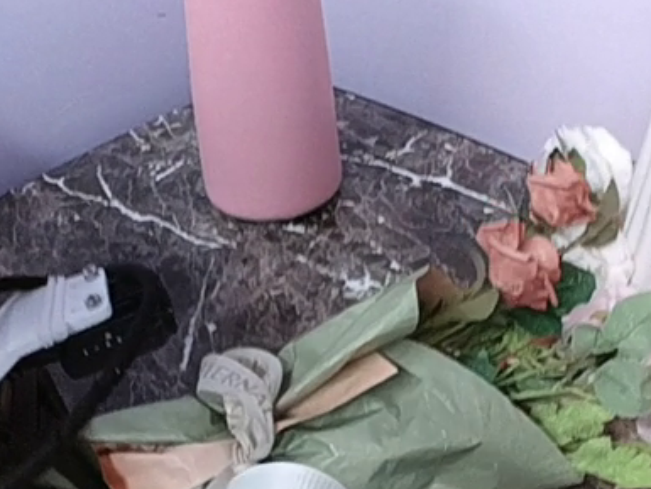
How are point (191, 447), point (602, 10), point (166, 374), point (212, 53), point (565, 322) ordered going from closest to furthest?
1. point (191, 447)
2. point (565, 322)
3. point (166, 374)
4. point (212, 53)
5. point (602, 10)

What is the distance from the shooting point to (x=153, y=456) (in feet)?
0.819

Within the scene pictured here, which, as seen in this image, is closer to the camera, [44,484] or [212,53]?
[44,484]

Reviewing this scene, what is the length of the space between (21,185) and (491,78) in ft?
1.714

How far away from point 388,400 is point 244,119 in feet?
0.811

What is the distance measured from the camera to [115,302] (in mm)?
218

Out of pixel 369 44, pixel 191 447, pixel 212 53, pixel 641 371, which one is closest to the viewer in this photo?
pixel 191 447

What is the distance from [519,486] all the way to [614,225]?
7.03 inches

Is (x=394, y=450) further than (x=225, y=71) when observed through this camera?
No

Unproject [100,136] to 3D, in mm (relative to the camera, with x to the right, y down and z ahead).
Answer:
(-287, -142, 700)

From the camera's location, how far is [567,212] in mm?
323

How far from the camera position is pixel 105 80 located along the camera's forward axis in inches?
26.50

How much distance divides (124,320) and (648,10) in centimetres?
45.6

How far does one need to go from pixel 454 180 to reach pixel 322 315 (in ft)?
0.688

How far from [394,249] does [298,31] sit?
18.3 centimetres

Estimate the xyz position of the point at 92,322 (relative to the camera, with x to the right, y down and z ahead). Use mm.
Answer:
(-90, 29, 210)

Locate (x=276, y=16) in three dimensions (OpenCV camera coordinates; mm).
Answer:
(-34, -160, 384)

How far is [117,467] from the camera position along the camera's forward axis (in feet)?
0.806

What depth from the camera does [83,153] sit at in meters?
0.633

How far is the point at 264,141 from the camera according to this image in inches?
17.21

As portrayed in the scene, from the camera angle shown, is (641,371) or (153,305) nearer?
(153,305)

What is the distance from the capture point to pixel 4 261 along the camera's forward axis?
1.575 feet

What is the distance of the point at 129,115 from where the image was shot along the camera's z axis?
71.8 centimetres
